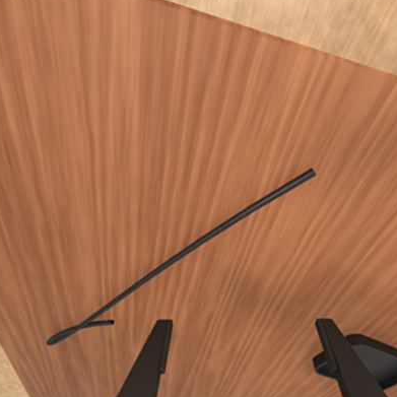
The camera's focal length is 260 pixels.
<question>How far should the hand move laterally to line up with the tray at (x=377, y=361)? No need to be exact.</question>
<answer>153 mm to the right</answer>
